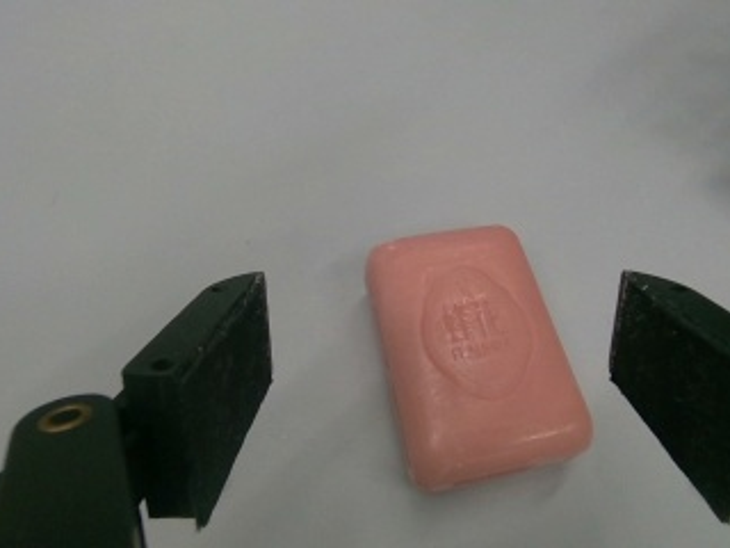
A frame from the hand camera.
**Guess how far the surface at <512, 291> is from the lens. I need it in mm. No need to be exact. Digits only.**
151

**Guess how far the surface at <712, 462> is from the lens. I need it in mm. No need to be exact. Digits only.**
71

**Guess how far the surface at <329, 501> is from the lens. I need it in mm. No need to be exact. Digits only.**
147

**Guess how far the surface at <163, 505> is from the lens. I need it in mm. No need to be exact. Digits only.**
71

